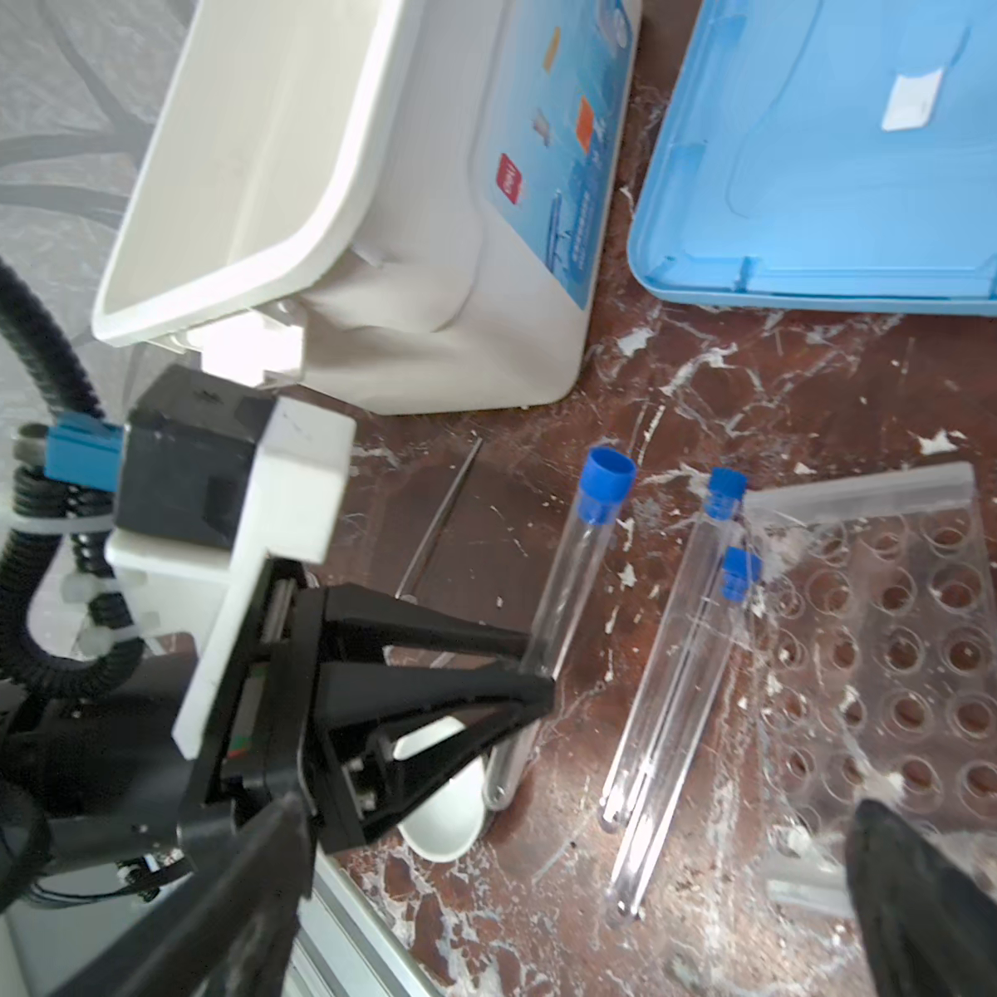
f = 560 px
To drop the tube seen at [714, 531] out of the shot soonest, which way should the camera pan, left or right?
Left
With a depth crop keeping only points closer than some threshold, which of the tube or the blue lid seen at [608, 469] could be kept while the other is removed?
The blue lid
